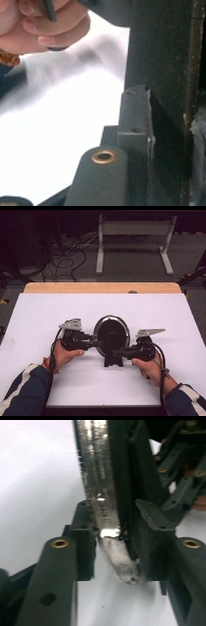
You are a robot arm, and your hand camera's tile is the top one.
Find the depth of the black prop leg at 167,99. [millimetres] 87 millimetres
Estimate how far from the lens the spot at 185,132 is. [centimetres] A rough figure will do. 8 centimetres
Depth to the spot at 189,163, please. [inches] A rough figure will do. 3 inches
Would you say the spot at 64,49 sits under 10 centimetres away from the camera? no
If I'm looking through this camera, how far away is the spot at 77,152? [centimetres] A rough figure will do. 21 centimetres
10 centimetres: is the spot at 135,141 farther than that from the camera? no
